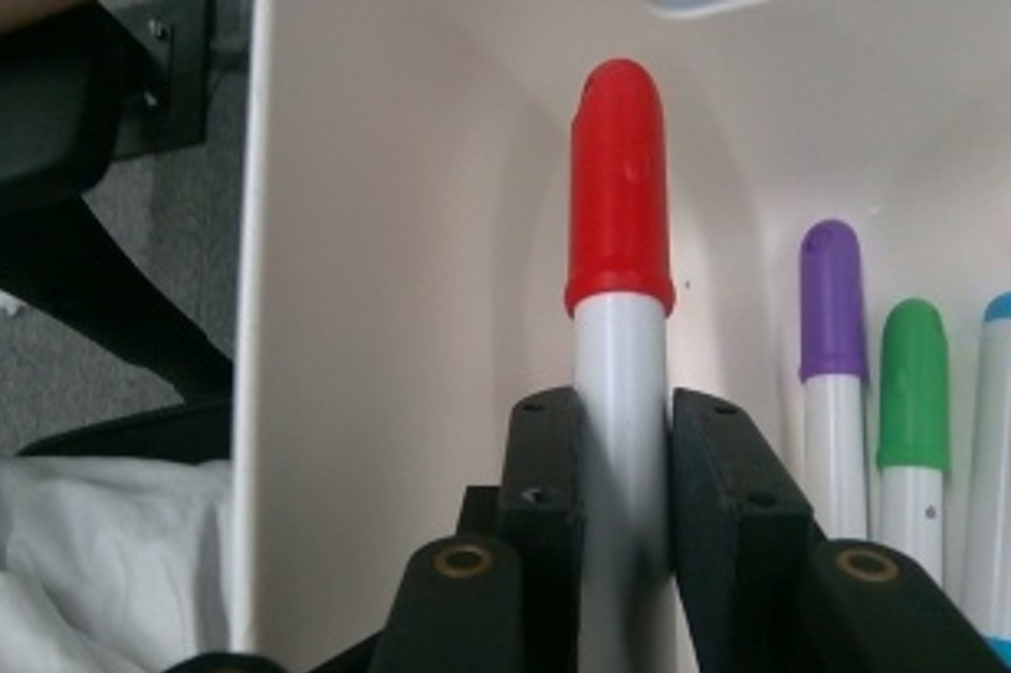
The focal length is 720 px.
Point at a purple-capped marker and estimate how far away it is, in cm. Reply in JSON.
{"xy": [835, 369], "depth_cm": 18.5}
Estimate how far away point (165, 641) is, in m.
0.31
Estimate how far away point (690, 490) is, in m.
0.09
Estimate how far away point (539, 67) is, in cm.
15.0
